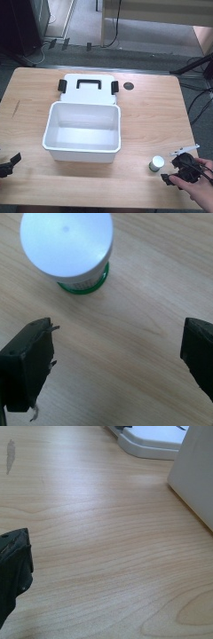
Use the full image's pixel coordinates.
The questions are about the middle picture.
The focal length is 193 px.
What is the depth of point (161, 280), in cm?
13.4
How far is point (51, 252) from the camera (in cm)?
8.1
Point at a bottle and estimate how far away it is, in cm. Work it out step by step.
Position in the image: (66, 241)
Edge pixels: (26, 253), (110, 253)
Apparent size = 110 - 26 = 84 px
True size ≈ 3.6 cm
Distance = focal length · true size / apparent size = 193 · 3.6 / 84 = 8.3 cm
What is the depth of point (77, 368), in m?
0.135
